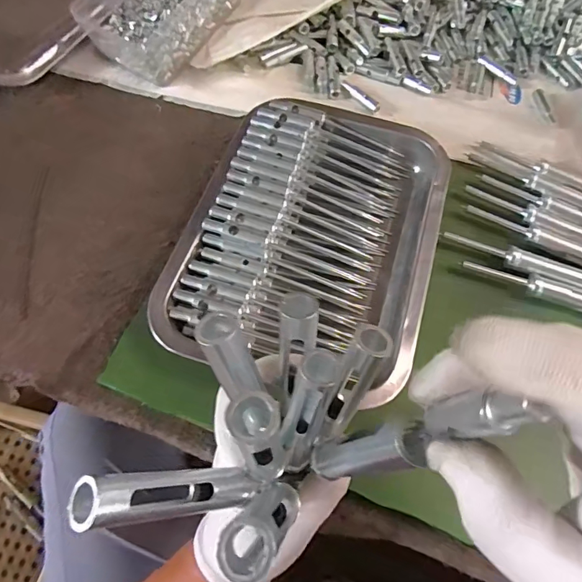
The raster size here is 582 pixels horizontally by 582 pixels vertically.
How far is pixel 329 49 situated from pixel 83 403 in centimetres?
41.2

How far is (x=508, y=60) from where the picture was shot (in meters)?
0.490

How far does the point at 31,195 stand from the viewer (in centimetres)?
40.2

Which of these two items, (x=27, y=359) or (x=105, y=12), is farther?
(x=105, y=12)

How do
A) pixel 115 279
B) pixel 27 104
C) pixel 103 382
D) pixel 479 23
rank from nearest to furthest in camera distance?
pixel 103 382 < pixel 115 279 < pixel 27 104 < pixel 479 23

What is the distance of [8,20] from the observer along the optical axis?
0.472m

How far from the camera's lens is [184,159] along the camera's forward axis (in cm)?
42.9

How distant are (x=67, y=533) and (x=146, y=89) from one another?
41.9 cm

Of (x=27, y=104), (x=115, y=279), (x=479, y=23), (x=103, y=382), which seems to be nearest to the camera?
(x=103, y=382)

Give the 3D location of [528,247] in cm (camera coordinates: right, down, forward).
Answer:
(20.5, -3.8, 38.0)

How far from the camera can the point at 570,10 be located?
0.500 meters

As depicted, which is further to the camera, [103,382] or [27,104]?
[27,104]

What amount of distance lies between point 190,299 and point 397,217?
0.636ft

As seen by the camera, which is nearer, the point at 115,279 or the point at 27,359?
the point at 27,359

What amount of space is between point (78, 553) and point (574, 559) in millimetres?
402

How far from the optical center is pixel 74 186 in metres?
0.409

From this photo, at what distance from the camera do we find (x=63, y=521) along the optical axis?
0.394 metres

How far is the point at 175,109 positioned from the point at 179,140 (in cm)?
4.2

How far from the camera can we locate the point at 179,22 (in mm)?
446

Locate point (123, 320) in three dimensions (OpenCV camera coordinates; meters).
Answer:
(-0.130, 0.022, 0.357)

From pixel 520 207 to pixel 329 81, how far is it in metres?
0.226

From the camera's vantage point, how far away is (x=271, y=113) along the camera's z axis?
15.58 inches

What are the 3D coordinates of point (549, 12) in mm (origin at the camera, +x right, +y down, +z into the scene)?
(290, -313, 480)
